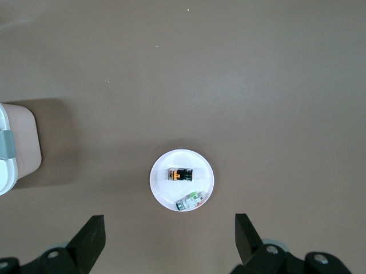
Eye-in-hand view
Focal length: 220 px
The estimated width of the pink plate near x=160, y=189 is 18.6 centimeters.
